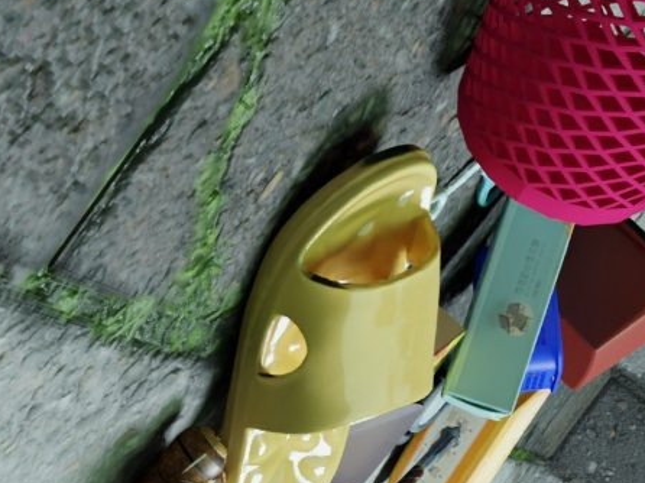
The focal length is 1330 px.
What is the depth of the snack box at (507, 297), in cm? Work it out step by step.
Endpoints: (546, 216), (482, 417)
True size ≈ 15.2 cm
Size in pixels = √((546 - 482)² + (417 - 216)²) = 211 px
Distance from the camera = focal length · true size / size in pixels = 1330 · 15.2 / 211 = 95.8 cm
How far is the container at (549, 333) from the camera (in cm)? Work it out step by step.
Endpoints: (483, 245), (548, 392)
True size ≈ 12.7 cm
Size in pixels = √((548 - 483)² + (392 - 245)²) = 161 px
Distance from the camera = focal length · true size / size in pixels = 1330 · 12.7 / 161 = 104.9 cm
